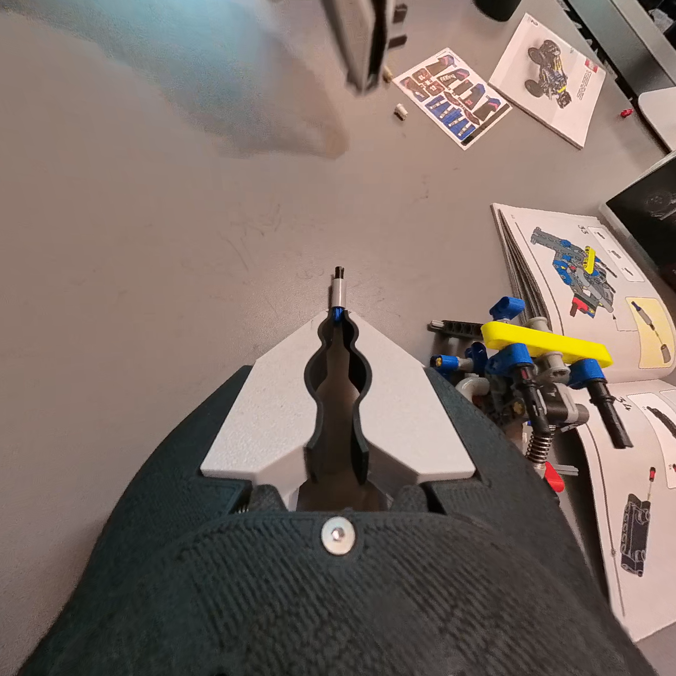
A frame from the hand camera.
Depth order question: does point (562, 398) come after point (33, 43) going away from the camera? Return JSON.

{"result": false}

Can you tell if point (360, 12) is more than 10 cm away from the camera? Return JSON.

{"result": true}

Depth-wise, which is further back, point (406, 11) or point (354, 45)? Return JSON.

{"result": "point (406, 11)"}

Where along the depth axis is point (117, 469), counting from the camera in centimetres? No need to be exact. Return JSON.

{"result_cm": 12}

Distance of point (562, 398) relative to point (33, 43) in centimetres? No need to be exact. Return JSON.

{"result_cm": 32}

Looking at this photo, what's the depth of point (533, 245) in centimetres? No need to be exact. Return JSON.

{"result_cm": 20}

